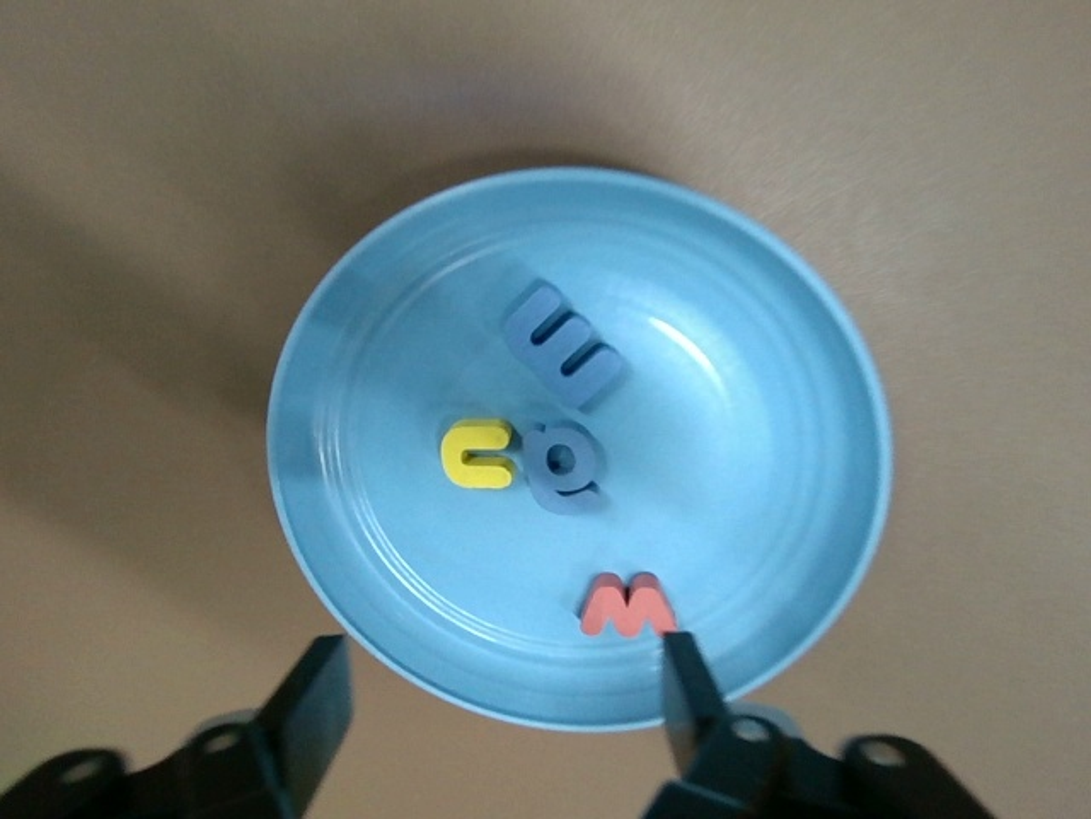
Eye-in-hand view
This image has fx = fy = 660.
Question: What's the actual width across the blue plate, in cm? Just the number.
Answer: 19.5

